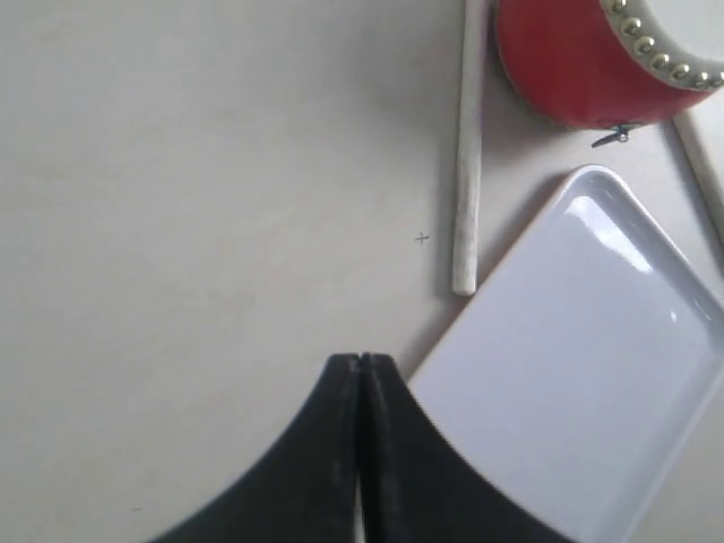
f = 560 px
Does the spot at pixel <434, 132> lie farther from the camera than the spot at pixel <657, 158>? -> No.
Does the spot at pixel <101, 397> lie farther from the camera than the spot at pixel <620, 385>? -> No.
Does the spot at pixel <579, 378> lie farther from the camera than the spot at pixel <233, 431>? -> Yes.
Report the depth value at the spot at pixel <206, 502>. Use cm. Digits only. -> 28.8
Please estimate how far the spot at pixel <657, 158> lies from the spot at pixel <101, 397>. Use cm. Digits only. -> 38.6
